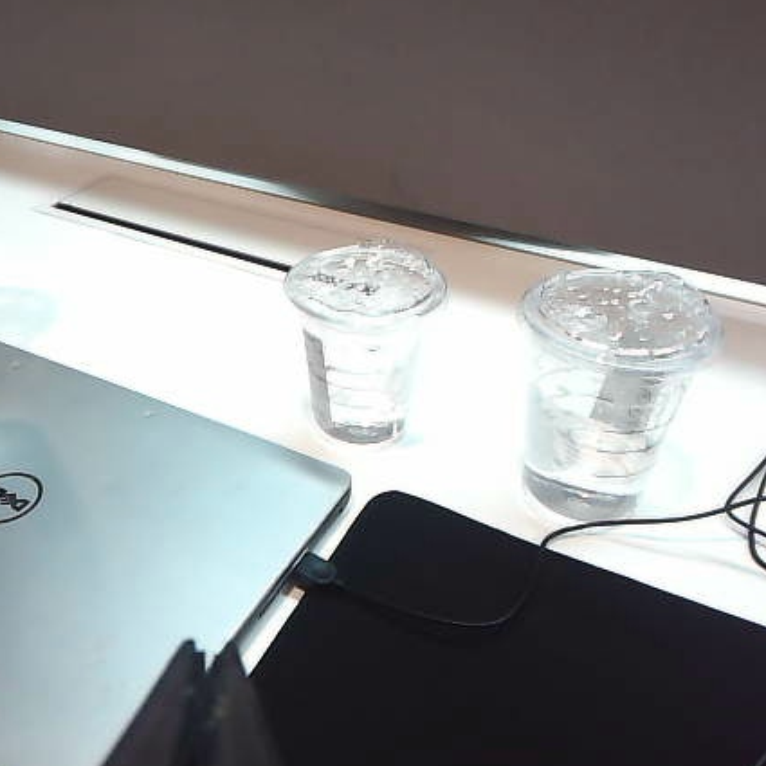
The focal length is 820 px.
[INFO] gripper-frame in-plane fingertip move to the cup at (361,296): right: 4.2 centimetres; down: 13.3 centimetres
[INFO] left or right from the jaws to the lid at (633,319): right
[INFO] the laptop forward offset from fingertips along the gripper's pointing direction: 25.8 centimetres
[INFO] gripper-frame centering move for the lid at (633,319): right: 17.6 centimetres; down: 11.9 centimetres
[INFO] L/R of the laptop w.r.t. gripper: left
